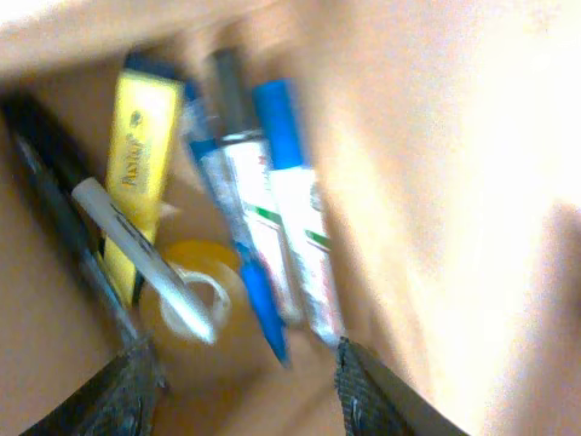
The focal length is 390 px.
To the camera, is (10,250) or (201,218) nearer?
(10,250)

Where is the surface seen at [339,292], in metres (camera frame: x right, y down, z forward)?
(0.027, 0.042, 0.229)

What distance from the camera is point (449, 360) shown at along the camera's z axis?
25.8 centimetres

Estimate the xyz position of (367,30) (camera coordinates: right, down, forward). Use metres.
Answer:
(0.035, -0.087, 0.185)

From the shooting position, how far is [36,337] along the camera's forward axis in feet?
0.465

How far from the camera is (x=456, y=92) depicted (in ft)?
0.661

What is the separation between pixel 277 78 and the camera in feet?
0.605

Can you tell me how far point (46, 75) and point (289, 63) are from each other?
112 mm

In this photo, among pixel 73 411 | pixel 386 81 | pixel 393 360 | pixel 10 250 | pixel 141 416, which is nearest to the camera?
pixel 73 411

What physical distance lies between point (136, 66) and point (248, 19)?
55 millimetres

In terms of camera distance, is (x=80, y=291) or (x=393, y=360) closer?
(x=80, y=291)

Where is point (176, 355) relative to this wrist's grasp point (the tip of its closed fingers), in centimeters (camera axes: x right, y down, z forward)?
(-5.6, 4.6, 13.0)

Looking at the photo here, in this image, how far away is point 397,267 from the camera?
0.230 meters

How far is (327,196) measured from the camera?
8.20 inches

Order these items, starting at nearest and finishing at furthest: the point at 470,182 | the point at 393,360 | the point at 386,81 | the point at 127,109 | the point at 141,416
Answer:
1. the point at 141,416
2. the point at 127,109
3. the point at 386,81
4. the point at 470,182
5. the point at 393,360

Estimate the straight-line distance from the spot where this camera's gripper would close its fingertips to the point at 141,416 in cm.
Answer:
2.7

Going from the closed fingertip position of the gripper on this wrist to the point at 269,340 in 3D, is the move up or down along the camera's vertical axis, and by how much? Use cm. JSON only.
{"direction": "down", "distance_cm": 3.5}

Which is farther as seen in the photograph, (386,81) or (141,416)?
(386,81)

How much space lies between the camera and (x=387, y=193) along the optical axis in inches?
8.42

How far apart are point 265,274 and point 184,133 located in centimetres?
8.4

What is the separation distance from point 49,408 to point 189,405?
3.92 inches

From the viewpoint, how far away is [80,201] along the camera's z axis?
0.170 metres

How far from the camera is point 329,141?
7.83 inches

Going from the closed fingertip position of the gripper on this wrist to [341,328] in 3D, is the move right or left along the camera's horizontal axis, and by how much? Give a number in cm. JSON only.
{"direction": "right", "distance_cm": 4.0}

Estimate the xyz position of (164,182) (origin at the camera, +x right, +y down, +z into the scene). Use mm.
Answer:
(-63, -18, 190)

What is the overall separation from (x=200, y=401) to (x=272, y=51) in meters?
0.194

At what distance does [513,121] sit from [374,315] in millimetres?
126
